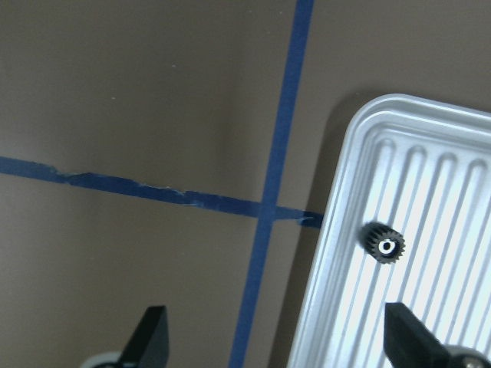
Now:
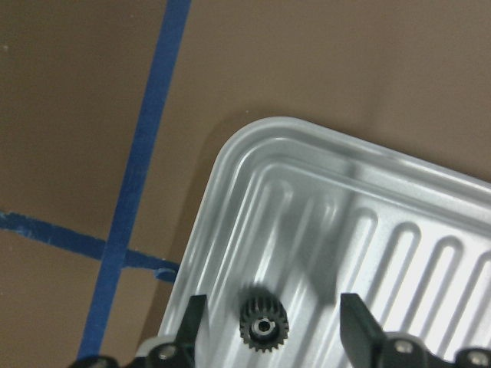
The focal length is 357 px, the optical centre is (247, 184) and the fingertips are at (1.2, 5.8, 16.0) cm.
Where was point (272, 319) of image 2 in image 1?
[394, 239]
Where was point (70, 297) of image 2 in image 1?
[236, 248]
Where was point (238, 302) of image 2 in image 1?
[363, 233]
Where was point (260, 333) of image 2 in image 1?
[385, 251]
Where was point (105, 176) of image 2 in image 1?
[256, 154]
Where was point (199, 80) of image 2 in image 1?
[321, 75]
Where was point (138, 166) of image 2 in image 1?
[280, 143]
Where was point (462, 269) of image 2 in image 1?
out of view
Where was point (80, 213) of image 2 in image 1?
[239, 184]
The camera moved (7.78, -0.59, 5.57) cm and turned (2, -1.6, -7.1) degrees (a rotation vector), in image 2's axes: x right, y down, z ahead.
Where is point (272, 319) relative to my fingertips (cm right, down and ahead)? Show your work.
Match in image 1: (394, 239)
Lens distortion: small
Corrected for the turn = (394, 239) rotated by (-2, 1.6, 7.1) degrees = (398, 271)
Disparity in x = 398 − 272 = 126 px
Pixels from centre = 398 − 247 = 151 px
Depth = (focal length × move right − pixels from centre × move ahead) / disparity = (357 × 7.78 − 151 × 5.57) / 126 = (2777.46 − 841.07) / 126 = 1936.39 / 126 = 15.4 cm
Right of the camera = (x − centre x) × depth / focal length = (272 − 247) × 15.4 / 357 = 1.1 cm
Down from the camera = (y − centre y) × depth / focal length = (319 − 184) × 15.4 / 357 = 5.8 cm
From the fingertips = (right, down, depth) − fingertips = (1.1, 5.8, 15.4) − (1.2, 5.8, 16.0) = (-0.1, 0.0, -0.6) cm
Between the fingers? yes
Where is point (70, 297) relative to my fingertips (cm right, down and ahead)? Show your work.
Match in image 1: (236, 248)
Lens distortion: small
Corrected for the turn = (236, 248) rotated by (-2, 1.6, 7.1) degrees = (237, 260)
Disparity in x = 237 − 70 = 167 px
Pixels from centre = 237 − 247 = -10 px
Depth = (focal length × move right − pixels from centre × move ahead) / disparity = (357 × 7.78 − (-10) × 5.57) / 167 = (2777.46 − (-55.7)) / 167 = 2833.16 / 167 = 17.0 cm
Right of the camera = (x − centre x) × depth / focal length = (70 − 247) × 17.0 / 357 = -8.4 cm
Down from the camera = (y − centre y) × depth / focal length = (297 − 184) × 17.0 / 357 = 5.4 cm
From the fingertips = (right, down, depth) − fingertips = (-8.4, 5.4, 17.0) − (1.2, 5.8, 16.0) = (-9.6, -0.4, 1.0) cm
Between the fingers? no
